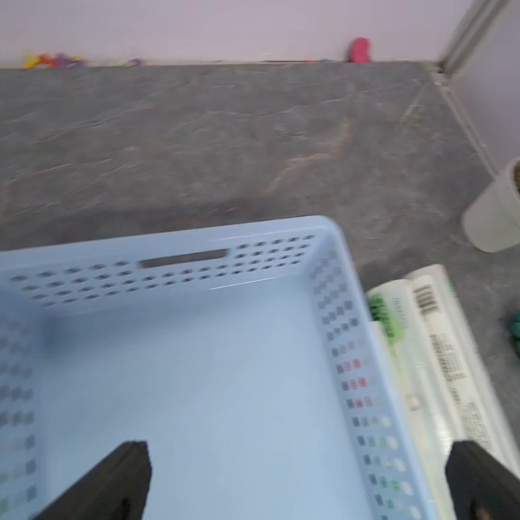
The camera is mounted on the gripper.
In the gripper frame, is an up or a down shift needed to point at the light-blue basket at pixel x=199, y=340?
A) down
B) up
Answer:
A
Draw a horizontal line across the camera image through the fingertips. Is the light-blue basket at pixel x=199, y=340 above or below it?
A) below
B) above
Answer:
B
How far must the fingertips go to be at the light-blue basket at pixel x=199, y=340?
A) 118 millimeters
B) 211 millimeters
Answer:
B
